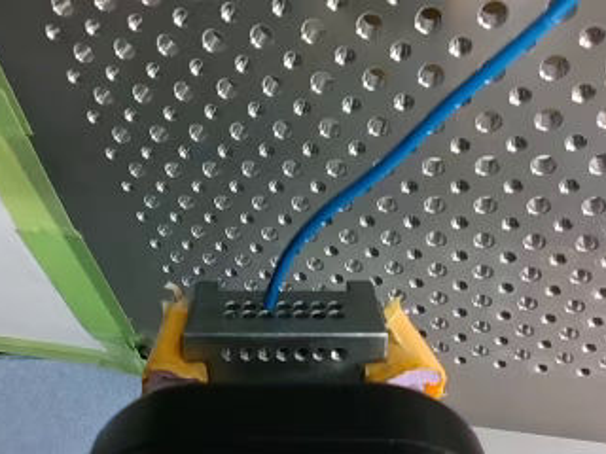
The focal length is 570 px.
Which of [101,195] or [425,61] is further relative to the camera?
[101,195]

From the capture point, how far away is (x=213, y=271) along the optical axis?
31.9 cm

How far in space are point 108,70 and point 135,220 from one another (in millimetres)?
89

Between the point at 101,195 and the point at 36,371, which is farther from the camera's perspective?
the point at 36,371

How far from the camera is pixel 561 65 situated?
20.0 centimetres

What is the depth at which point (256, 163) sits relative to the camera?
25.9 centimetres

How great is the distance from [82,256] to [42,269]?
0.042 m

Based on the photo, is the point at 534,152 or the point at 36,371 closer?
the point at 534,152

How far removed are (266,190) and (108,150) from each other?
8.0 centimetres

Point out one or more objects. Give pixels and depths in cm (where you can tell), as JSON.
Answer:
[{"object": "perforated metal counter", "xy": [533, 284], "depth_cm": 27.0}, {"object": "thin blue cable", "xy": [398, 150]}]

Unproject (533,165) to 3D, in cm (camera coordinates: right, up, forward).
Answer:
(9.0, 2.4, 23.1)

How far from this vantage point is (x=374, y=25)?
0.670ft

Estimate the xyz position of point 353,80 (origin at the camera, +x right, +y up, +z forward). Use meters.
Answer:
(0.019, 0.056, 0.220)

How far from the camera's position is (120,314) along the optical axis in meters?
0.376

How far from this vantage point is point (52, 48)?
24.1 cm

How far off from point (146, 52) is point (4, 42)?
67mm

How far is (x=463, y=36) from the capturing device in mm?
200

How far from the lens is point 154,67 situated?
0.780ft
